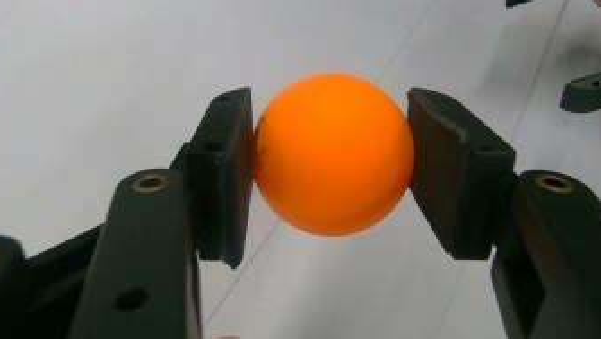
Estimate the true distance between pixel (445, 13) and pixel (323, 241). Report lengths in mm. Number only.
217

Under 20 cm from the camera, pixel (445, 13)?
no

